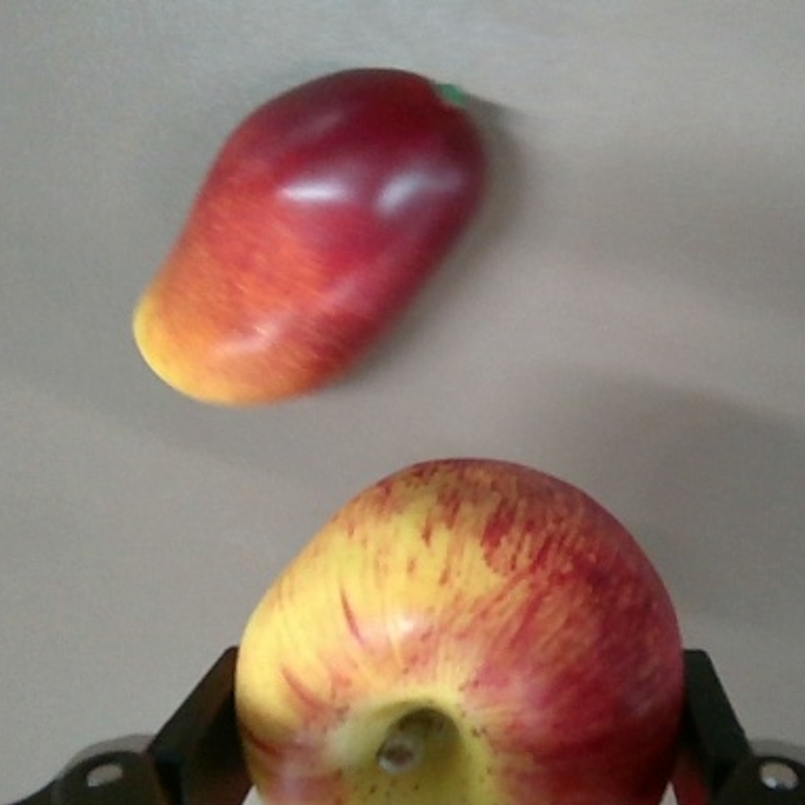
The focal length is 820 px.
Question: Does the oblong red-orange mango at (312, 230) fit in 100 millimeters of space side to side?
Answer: Yes

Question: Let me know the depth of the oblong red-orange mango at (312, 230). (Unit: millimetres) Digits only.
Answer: 206

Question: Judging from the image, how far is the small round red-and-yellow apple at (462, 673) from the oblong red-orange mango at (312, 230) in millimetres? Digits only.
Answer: 129

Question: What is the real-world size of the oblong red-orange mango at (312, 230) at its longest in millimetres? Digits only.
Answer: 113

